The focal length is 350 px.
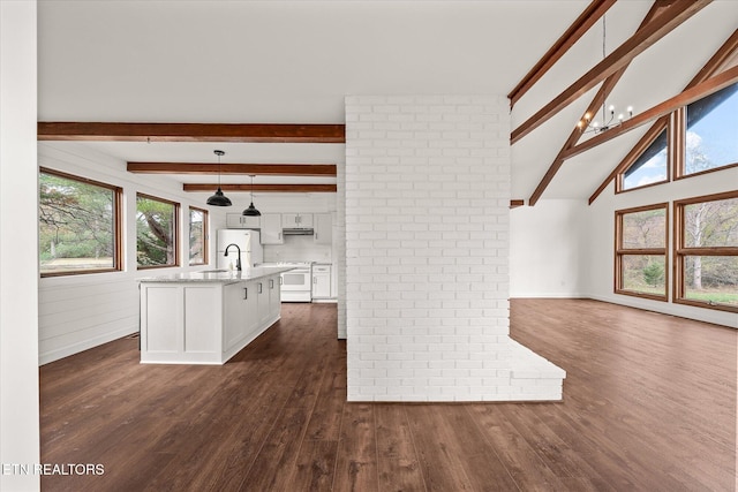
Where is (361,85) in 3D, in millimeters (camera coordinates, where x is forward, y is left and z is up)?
(2723, 58, 1240)

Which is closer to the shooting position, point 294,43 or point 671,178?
point 294,43

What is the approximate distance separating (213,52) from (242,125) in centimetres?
138

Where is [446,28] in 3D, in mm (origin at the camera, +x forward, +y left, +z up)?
(2066, -457, 1280)

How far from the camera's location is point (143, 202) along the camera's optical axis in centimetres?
585

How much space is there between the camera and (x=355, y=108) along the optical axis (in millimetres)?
2854

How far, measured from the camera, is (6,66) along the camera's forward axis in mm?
618

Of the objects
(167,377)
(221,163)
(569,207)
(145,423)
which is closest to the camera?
(145,423)

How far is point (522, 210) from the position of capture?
8617 mm

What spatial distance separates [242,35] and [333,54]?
0.57 meters

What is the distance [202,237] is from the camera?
7.77 m

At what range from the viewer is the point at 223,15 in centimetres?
196

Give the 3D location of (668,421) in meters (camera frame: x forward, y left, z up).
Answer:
(2.47, -2.10, -1.23)

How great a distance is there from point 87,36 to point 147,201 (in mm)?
4332

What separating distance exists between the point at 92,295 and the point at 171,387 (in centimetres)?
236

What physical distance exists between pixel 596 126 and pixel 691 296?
132 inches

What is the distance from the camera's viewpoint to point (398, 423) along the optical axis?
248 cm

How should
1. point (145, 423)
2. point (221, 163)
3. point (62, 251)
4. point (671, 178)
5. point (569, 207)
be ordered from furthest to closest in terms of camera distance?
1. point (569, 207)
2. point (671, 178)
3. point (221, 163)
4. point (62, 251)
5. point (145, 423)

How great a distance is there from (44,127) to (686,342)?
25.2 ft

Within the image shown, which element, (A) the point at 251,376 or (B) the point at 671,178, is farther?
(B) the point at 671,178

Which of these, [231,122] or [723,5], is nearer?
[231,122]

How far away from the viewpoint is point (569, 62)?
157 inches

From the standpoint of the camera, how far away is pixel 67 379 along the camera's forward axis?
129 inches
